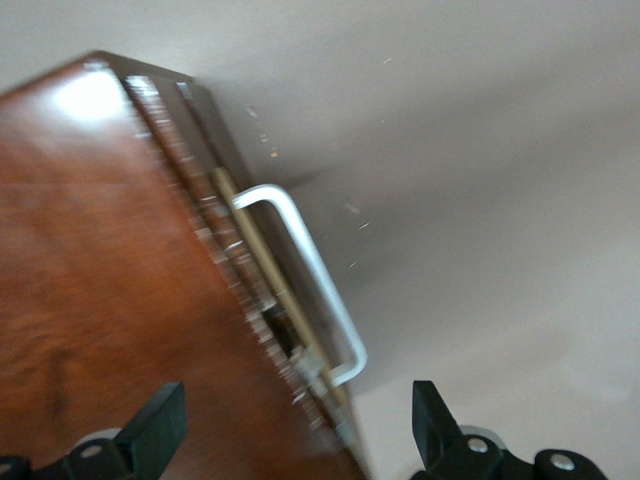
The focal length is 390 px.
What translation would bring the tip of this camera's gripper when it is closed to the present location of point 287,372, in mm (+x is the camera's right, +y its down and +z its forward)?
(-11, 14, 66)

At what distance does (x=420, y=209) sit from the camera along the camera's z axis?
17.09 inches

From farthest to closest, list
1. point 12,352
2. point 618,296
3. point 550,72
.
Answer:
1. point 618,296
2. point 550,72
3. point 12,352

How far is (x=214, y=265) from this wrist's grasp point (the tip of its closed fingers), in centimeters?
7.8

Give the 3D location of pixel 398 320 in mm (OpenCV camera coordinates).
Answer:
(94, 95, 483)

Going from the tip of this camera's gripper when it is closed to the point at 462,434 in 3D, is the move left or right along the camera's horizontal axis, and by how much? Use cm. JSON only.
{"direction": "right", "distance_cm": 5.2}

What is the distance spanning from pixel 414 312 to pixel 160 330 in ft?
1.122

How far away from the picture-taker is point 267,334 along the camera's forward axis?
0.220 meters

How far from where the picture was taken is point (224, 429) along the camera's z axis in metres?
0.238

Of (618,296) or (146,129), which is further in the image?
(618,296)

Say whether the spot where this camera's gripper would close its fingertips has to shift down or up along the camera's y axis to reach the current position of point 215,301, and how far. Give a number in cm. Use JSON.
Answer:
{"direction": "up", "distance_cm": 3.2}

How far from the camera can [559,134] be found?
42.3 centimetres

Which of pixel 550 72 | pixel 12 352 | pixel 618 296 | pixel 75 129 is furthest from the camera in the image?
pixel 618 296

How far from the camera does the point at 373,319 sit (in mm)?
478

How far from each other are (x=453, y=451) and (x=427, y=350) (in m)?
0.424

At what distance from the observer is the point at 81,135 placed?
0.171 metres

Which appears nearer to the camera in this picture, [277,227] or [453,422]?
[453,422]

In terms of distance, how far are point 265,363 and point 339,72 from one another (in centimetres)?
28.1

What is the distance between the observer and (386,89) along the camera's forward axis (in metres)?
0.383

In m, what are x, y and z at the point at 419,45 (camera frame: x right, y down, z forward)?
(0.093, -0.192, 0.372)

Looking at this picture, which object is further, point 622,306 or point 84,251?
point 622,306

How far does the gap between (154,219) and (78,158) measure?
0.042 meters

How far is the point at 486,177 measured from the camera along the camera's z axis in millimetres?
430

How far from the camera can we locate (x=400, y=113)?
0.393 m

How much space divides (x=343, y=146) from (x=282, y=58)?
10.1cm

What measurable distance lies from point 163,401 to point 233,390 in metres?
0.101

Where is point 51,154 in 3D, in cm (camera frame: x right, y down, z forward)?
(-12.1, -4.0, 17.2)
